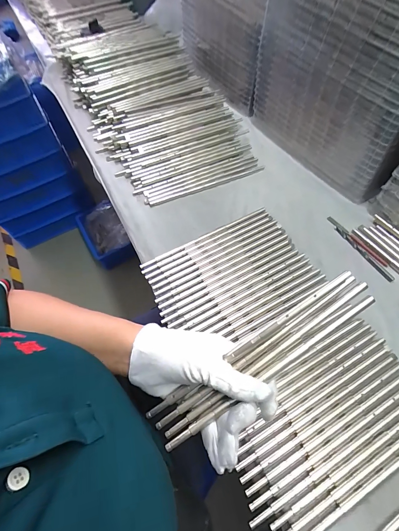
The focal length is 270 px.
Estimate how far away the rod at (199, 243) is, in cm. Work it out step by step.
Opposite edges: (144, 275), (271, 216)
Real span ≈ 21.0 cm
Apparent span = √((271 − 144)² + (275 − 216)²) = 140 px
Depth = focal length × real span ÷ apparent span = 270 × 21.0 ÷ 140 = 40.5 cm
